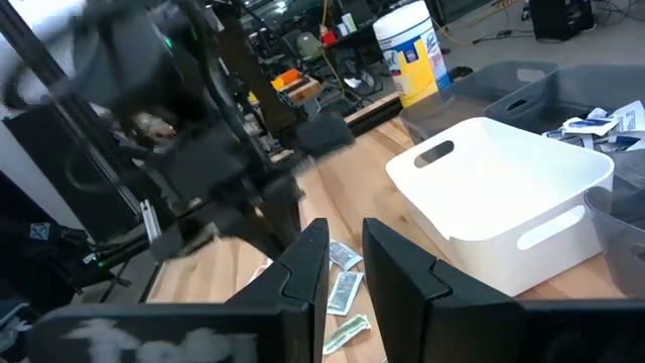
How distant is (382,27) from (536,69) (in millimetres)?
287

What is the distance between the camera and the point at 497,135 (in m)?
0.38

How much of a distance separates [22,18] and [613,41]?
338.1 centimetres

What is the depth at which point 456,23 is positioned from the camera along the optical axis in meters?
4.65

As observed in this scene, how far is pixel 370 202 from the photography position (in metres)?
0.52

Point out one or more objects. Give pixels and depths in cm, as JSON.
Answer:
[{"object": "white bin", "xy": [504, 192], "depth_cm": 38.9}]

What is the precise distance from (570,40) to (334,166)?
323.2cm

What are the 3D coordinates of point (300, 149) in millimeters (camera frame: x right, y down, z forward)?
(-15, -24, 249)

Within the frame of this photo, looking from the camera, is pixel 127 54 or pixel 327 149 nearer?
pixel 127 54

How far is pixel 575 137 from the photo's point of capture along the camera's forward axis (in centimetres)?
35.7

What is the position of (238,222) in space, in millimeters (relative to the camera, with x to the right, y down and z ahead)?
(-64, 32, 255)

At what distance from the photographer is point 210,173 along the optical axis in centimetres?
21.6

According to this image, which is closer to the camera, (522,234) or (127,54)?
(127,54)

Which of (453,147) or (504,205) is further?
(453,147)

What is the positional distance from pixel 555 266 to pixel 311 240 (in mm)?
277

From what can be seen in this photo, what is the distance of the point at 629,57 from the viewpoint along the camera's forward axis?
2142mm

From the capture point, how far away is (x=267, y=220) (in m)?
0.26

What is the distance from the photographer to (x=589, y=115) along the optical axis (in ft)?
1.29
